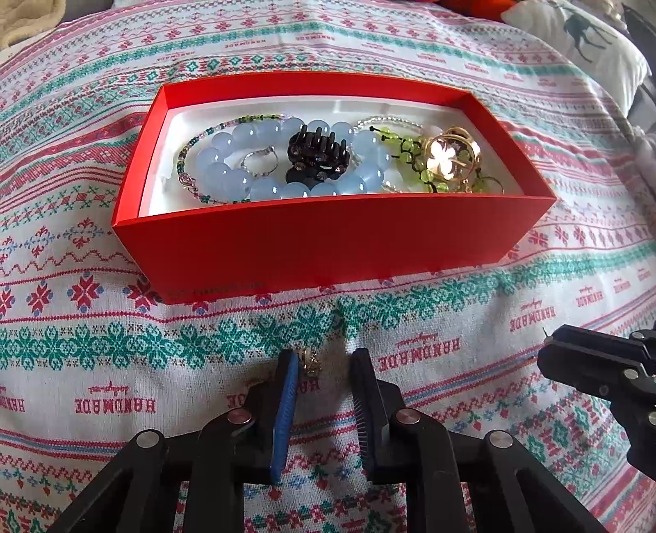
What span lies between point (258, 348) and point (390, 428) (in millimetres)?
64

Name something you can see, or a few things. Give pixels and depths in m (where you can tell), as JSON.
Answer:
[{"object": "blue bead bracelet", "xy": [230, 163]}, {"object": "green bead string", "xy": [410, 151]}, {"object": "small gold earring", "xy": [311, 361], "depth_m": 0.116}, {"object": "red box", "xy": [328, 242], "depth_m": 0.105}, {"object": "deer-print pillow", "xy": [581, 37]}]

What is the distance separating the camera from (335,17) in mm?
258

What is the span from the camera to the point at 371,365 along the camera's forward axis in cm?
10.2

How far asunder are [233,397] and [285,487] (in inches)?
1.63

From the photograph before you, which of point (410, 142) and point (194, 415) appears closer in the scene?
point (194, 415)

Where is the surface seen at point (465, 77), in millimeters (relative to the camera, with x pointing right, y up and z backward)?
(167, 241, -281)

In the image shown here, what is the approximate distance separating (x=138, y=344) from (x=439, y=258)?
0.137 metres

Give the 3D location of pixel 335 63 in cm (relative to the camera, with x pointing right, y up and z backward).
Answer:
(0.6, 17.8, -20.9)

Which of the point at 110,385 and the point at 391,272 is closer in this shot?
the point at 110,385

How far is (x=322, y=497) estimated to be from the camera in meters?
0.093

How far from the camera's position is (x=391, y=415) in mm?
80

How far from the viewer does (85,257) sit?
0.106 m

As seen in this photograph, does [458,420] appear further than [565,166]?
No

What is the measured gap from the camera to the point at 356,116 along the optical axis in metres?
0.143

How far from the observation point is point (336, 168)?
0.359 ft

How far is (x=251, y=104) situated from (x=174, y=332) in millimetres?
115

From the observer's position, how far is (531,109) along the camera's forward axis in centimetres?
28.2
